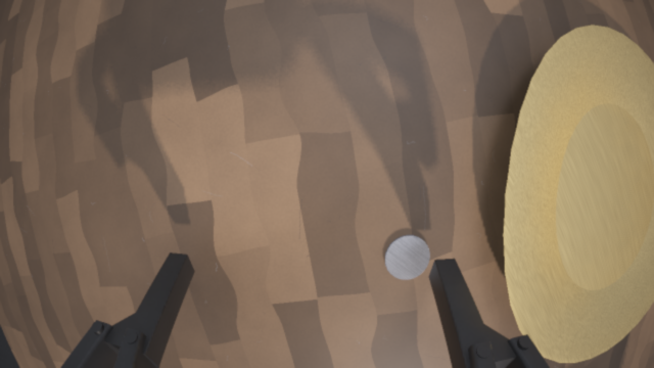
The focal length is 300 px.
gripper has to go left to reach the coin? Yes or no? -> No
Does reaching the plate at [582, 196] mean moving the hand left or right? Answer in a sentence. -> For alignment with the plate, the direction of travel is right.
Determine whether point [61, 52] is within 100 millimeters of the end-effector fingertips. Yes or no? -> No
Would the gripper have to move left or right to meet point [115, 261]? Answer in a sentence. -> Measured against the claw, point [115, 261] lies left.
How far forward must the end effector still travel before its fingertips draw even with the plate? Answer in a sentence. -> Along the tool axis, the plate sits beyond the tool tip by 21 millimeters.
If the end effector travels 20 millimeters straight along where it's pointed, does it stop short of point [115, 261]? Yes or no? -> No
